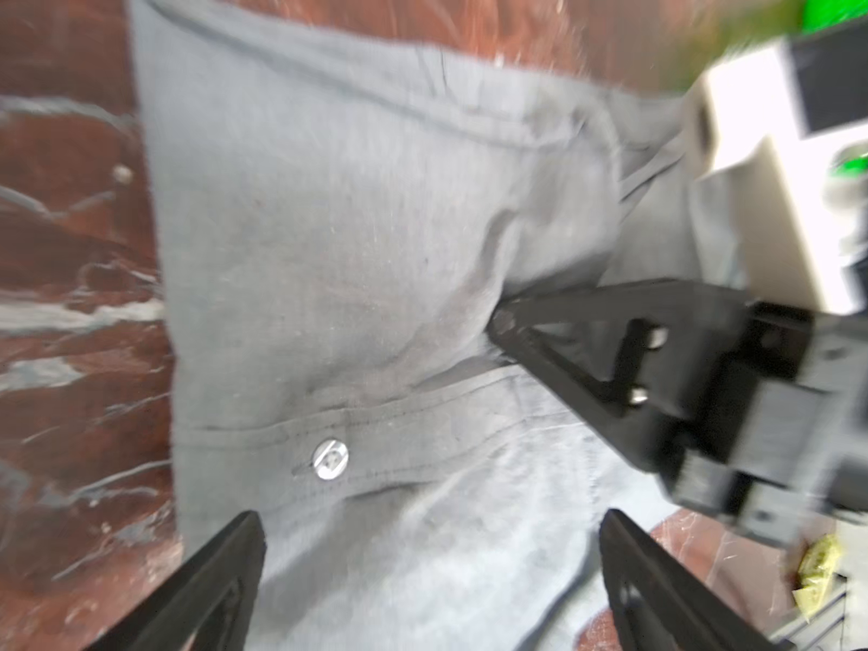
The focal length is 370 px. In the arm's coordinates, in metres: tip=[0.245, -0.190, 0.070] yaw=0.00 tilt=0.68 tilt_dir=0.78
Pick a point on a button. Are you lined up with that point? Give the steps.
Button: at (331, 459)
Spot straight below the gripper: (357, 466)
Offset right in the image ≈ -0.010 m
Offset up in the image ≈ 0.004 m
Image right, in the arm's axes = (cos(yaw), sin(yaw)) = (cos(0.00), sin(0.00)) = (1.000, 0.000)
Image up, in the arm's axes = (-sin(yaw), cos(yaw)) = (0.000, 1.000)
Move = offset right × image right + offset up × image up = -0.010 × (1.000, 0.000) + 0.004 × (0.000, 1.000) = (-0.010, 0.004) m
Goal = tip + move = (0.245, -0.190) + (-0.010, 0.004) = (0.235, -0.186) m
Distance to move = √((-0.010)² + 0.004²) = 0.011 m
Lined up (within 0.02 m)? 0.011 < 0.02, so yes
